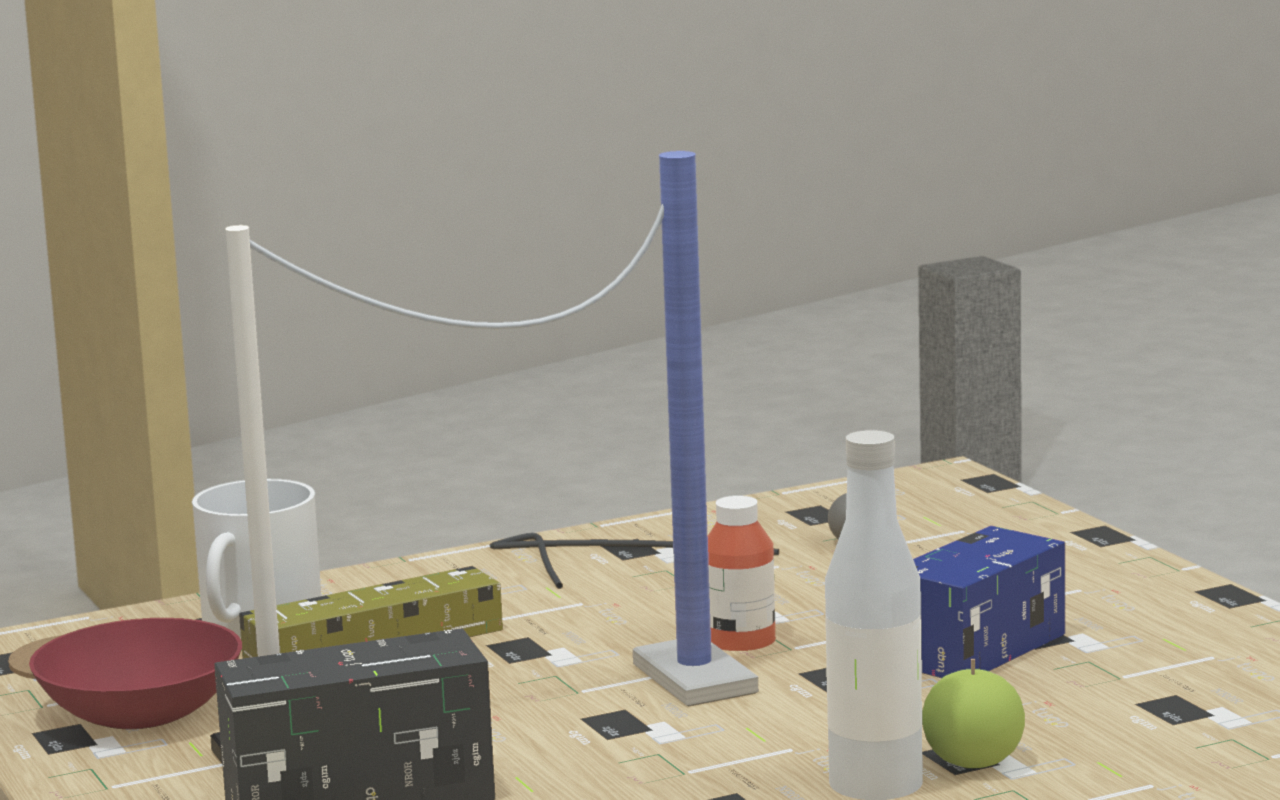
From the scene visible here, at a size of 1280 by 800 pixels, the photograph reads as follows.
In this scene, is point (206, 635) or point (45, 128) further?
point (45, 128)

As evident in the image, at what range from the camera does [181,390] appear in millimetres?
4053

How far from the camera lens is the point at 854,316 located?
6056mm

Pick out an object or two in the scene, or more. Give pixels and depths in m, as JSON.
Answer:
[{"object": "box", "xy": [359, 722], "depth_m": 1.867}]

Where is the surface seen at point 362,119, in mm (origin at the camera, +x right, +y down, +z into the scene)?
(-504, -509, 5401)

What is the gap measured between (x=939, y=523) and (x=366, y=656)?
26.73 inches

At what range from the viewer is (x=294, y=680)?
1.860 m

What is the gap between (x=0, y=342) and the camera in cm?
502.7

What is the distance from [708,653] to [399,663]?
28.9 cm

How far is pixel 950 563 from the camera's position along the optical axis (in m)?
2.107

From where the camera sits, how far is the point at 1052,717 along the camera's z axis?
79.16 inches

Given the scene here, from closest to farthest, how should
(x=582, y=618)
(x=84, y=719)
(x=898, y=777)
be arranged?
(x=898, y=777) → (x=84, y=719) → (x=582, y=618)

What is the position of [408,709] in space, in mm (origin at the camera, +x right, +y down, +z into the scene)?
(-146, 195, 1875)

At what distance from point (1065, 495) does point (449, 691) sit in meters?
3.071

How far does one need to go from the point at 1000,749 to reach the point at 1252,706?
21.5 cm

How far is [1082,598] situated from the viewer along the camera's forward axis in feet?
7.347

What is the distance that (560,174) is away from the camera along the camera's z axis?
5.709 m

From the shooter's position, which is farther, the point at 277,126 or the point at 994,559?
the point at 277,126
